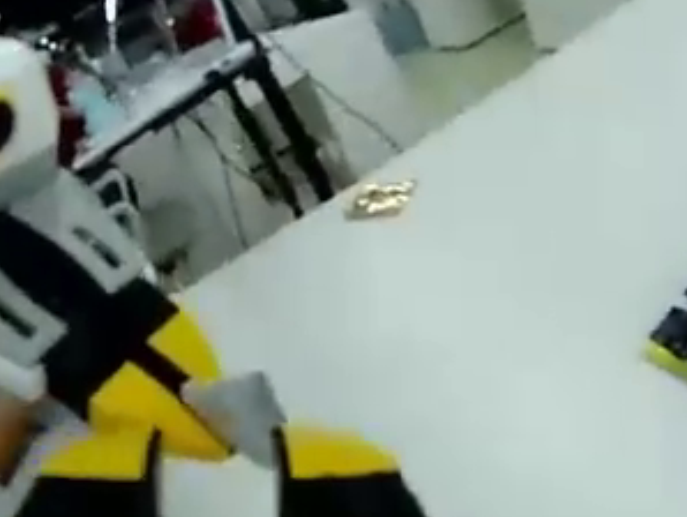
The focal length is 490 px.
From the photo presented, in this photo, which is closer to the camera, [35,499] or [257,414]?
[35,499]

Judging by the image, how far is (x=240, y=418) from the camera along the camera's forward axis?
0.448ft

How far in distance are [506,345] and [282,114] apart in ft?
2.035

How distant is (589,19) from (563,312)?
2.676 meters

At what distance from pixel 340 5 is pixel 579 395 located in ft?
15.157

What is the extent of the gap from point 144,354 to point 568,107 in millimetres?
508

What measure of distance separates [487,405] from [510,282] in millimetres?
100

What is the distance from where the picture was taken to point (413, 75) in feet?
11.057

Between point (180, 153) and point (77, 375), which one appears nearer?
point (77, 375)

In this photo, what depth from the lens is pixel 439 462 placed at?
0.236 m

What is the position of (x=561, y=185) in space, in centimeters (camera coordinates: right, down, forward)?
(19.0, -5.6, 38.3)

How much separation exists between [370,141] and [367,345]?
6.086 ft

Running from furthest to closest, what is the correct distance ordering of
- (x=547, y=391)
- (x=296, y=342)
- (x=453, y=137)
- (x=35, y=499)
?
(x=453, y=137) → (x=296, y=342) → (x=547, y=391) → (x=35, y=499)

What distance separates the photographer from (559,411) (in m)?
0.230

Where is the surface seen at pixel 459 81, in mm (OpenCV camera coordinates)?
(781, -1076, 2869)

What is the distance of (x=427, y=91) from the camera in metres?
2.968

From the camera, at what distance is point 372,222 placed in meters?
0.467

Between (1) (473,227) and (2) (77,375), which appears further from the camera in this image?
(1) (473,227)

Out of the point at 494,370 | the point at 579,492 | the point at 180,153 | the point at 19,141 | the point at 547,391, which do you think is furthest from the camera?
the point at 180,153

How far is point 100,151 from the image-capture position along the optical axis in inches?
19.82

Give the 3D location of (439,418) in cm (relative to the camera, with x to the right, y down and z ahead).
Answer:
(5.7, 8.9, 25.9)

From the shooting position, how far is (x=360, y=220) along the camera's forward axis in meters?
0.478

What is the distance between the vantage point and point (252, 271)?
481 mm
